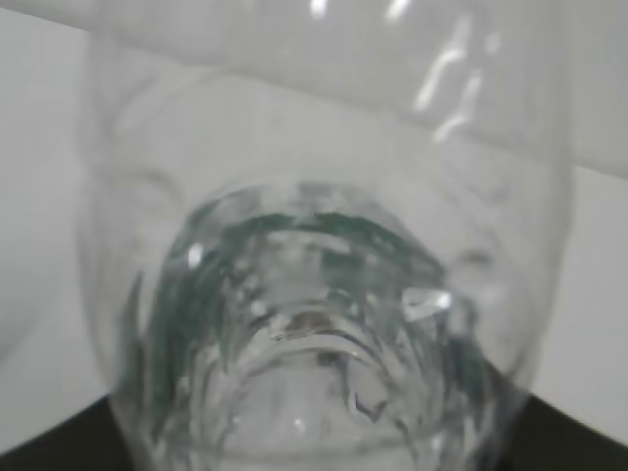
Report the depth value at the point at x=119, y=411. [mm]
Looks like 73 millimeters.

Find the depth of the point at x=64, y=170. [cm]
Close to 40.5 centimeters.

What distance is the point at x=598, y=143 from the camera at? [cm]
It's roughly 49.8 centimeters from the lens.

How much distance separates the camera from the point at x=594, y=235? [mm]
It's about 452 millimeters away.

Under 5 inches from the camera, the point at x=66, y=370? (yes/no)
No

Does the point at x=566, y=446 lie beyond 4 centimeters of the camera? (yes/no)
Yes

